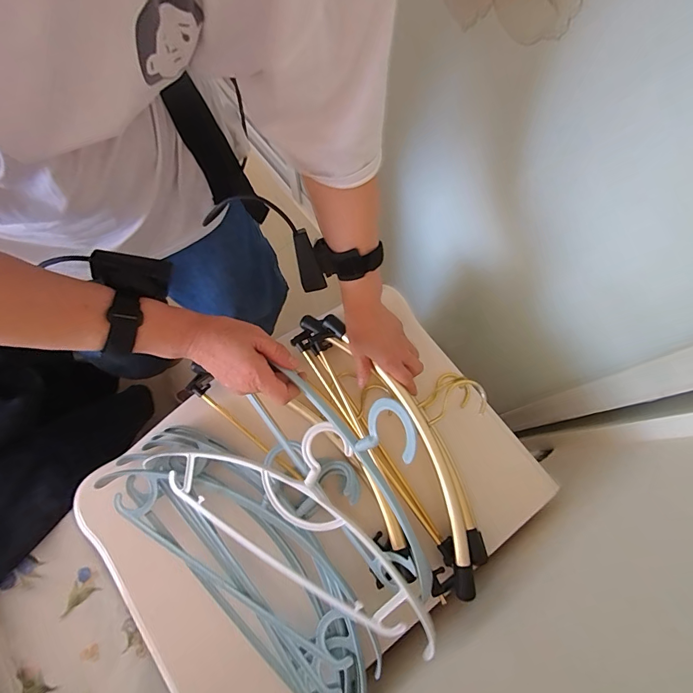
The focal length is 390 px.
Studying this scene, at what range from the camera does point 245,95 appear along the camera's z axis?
31.7 cm

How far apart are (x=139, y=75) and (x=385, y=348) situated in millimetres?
353

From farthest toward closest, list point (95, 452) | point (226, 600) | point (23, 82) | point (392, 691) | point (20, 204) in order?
point (95, 452) > point (226, 600) > point (392, 691) > point (20, 204) > point (23, 82)

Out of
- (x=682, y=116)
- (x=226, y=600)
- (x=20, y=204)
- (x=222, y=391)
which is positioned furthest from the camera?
(x=222, y=391)

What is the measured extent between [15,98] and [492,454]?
23.74 inches

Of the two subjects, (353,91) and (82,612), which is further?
(82,612)

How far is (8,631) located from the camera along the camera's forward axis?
1.846ft

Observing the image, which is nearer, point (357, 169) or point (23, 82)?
point (23, 82)

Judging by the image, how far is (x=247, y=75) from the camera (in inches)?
11.85

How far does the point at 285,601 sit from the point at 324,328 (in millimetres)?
373

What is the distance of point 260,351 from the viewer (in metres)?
0.40

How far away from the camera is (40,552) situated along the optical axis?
23.49 inches

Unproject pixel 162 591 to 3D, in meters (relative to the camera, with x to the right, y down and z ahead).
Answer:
(-0.254, 0.338, 0.538)

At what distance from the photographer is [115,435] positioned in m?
0.77

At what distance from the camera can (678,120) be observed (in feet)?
1.26

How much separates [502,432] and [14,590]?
76.3 cm

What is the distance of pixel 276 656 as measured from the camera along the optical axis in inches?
18.09

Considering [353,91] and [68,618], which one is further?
[68,618]

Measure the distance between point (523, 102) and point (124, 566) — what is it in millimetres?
824

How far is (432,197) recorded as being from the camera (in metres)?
0.69

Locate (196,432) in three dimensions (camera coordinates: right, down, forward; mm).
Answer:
(-207, 119, 537)

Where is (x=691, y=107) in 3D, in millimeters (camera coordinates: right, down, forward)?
(325, -225, 368)

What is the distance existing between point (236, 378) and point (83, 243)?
244 millimetres
